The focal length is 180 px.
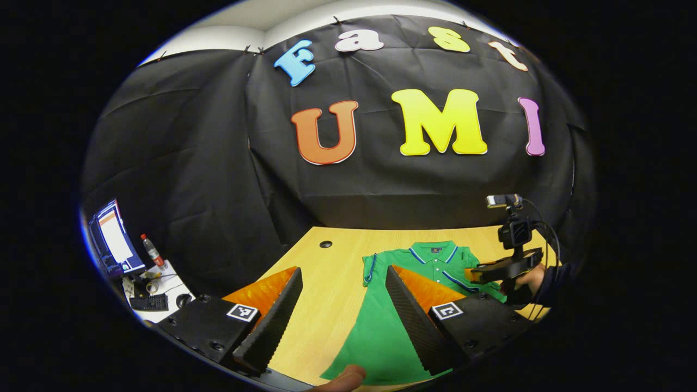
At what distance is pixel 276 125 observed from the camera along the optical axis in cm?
64.2

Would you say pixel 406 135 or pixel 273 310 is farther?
pixel 406 135

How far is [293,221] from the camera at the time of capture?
844 millimetres

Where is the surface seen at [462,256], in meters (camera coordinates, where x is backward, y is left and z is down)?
(-0.449, -0.375, 0.212)

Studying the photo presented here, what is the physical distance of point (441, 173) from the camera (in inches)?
21.64

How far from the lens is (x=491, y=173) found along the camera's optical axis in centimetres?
48.2

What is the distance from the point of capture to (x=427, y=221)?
654mm

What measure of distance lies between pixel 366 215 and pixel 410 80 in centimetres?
64.0

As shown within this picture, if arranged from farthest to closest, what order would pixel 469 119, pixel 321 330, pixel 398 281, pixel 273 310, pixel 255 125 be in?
1. pixel 255 125
2. pixel 469 119
3. pixel 321 330
4. pixel 398 281
5. pixel 273 310

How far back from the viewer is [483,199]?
0.533 metres

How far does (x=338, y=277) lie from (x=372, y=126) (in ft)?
1.917

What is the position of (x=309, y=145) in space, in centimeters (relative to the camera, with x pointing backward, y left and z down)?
(-65.9, 15.2, -24.6)

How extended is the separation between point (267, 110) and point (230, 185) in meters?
0.396

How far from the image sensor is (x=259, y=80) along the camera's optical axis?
543 mm

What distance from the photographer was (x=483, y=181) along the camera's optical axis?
50.7 cm

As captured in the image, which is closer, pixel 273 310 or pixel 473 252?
pixel 273 310

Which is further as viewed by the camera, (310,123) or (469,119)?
(310,123)

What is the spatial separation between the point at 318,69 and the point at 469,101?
2.018 feet

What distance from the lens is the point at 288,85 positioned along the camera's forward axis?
582 millimetres

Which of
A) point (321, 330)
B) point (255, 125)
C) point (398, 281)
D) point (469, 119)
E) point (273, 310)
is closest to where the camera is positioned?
point (273, 310)

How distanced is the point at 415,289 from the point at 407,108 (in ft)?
2.003

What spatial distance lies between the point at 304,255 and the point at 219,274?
447 millimetres

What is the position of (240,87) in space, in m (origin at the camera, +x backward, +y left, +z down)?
(-0.517, 0.483, -0.578)
